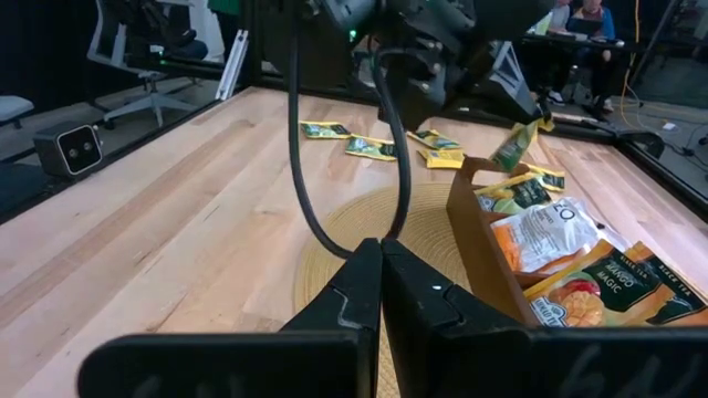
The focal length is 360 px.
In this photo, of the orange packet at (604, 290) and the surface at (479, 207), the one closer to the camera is the orange packet at (604, 290).
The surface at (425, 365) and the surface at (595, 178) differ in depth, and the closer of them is the surface at (425, 365).
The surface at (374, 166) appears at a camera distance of 48.1 cm.
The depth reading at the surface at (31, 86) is 228.1 cm.
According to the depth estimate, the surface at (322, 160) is 48.2 cm from the camera.
